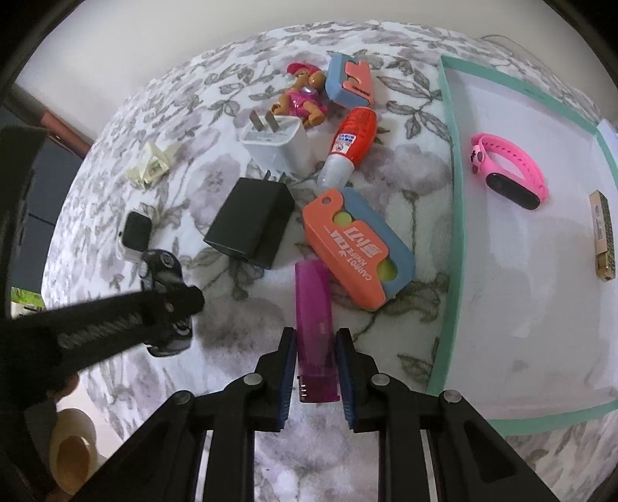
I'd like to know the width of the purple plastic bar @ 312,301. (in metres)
About 0.019 metres, judging by the image.
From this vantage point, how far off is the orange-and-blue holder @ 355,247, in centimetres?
Somewhere near 12.2 centimetres.
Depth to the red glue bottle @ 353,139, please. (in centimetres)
Approximately 14.0 centimetres.
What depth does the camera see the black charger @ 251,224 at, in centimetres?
About 13.3 centimetres.
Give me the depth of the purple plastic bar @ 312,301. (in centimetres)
It's roughly 12.6 centimetres from the lens.
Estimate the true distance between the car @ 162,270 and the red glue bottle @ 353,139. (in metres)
Looks like 0.154 metres.
